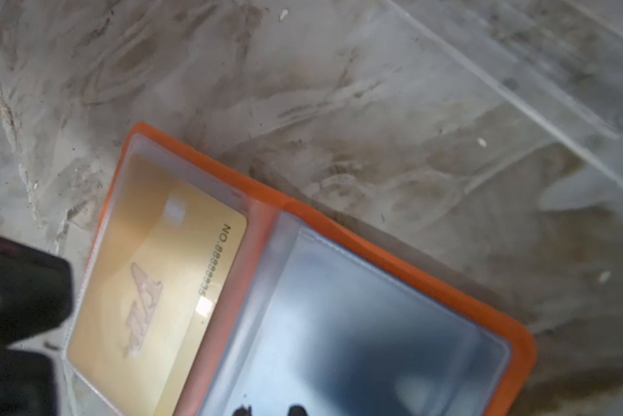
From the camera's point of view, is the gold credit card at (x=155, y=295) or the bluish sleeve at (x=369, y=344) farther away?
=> the gold credit card
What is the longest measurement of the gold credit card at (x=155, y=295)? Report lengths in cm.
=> 8.6 centimeters
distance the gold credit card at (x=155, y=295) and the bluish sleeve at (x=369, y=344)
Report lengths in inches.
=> 3.0 inches
